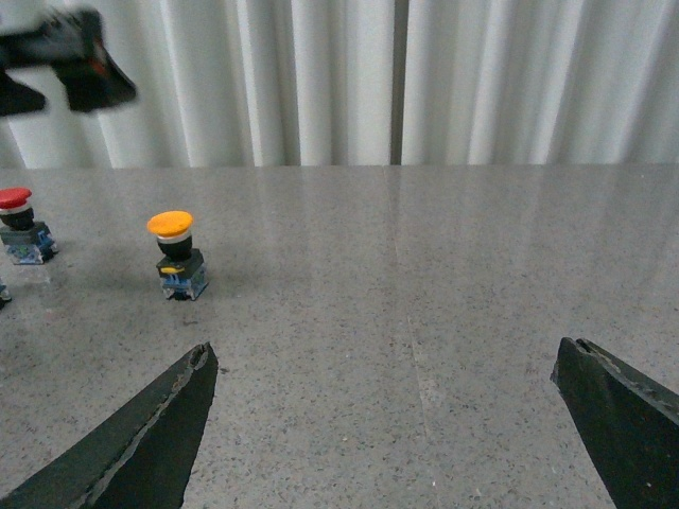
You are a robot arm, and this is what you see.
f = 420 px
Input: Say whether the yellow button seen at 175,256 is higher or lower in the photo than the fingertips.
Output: higher
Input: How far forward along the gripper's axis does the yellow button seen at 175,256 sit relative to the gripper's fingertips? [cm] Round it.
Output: 24
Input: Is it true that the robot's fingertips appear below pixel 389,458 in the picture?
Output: no
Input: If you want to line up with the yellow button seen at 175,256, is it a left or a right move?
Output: left
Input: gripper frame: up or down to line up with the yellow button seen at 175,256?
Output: down
